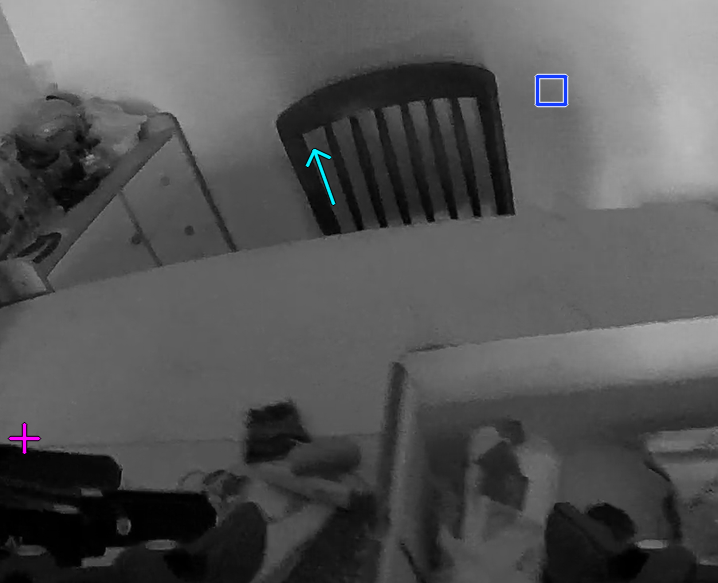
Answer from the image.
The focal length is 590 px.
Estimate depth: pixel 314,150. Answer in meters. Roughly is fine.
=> 1.25
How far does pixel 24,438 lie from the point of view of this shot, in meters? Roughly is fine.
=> 0.59
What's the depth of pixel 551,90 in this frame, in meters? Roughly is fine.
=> 1.16
